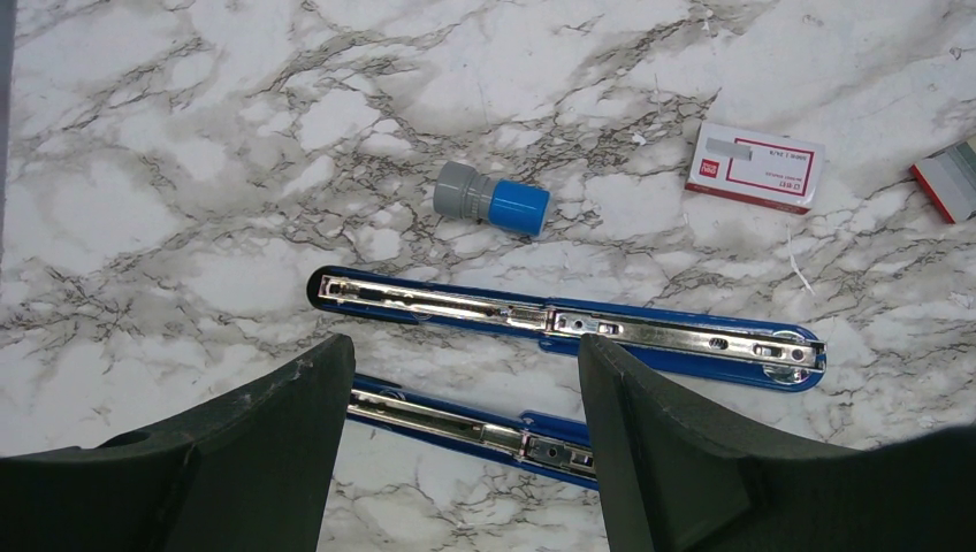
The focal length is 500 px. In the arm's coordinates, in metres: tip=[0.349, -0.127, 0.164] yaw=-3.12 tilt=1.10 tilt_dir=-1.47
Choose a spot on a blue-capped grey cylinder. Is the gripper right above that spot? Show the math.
Blue-capped grey cylinder: at (493, 198)
Where the gripper would land: (516, 368)
Error right in the picture: about -0.009 m
Error up in the picture: about 0.093 m
Picture right, in the arm's axes = (cos(yaw), sin(yaw)) = (cos(-3.12), sin(-3.12)) = (-1.000, -0.022)
Picture up, in the arm's axes = (-sin(yaw), cos(yaw)) = (0.022, -1.000)
Move = error right * picture right + error up * picture up = -0.009 * (-1.000, -0.022) + 0.093 * (0.022, -1.000) = (0.011, -0.093) m
Target = tip + move = (0.349, -0.127) + (0.011, -0.093) = (0.360, -0.220) m
Distance to move = sqrt(0.011^2 + (-0.093)^2) = 0.094 m
Lined up (within 0.02 m)? 0.094 >= 0.02, so no
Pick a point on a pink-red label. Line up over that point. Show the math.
Pink-red label: at (755, 167)
Where the gripper would land: (516, 368)
Error right in the picture: about 0.139 m
Error up in the picture: about 0.110 m
Picture right, in the arm's axes = (cos(yaw), sin(yaw)) = (cos(-3.12), sin(-3.12)) = (-1.000, -0.022)
Picture up, in the arm's axes = (-sin(yaw), cos(yaw)) = (0.022, -1.000)
Move = error right * picture right + error up * picture up = 0.139 * (-1.000, -0.022) + 0.110 * (0.022, -1.000) = (-0.137, -0.113) m
Target = tip + move = (0.349, -0.127) + (-0.137, -0.113) = (0.212, -0.240) m
Distance to move = sqrt((-0.137)^2 + (-0.113)^2) = 0.178 m
Already lined up (within 0.02 m)? 0.178 >= 0.02, so no
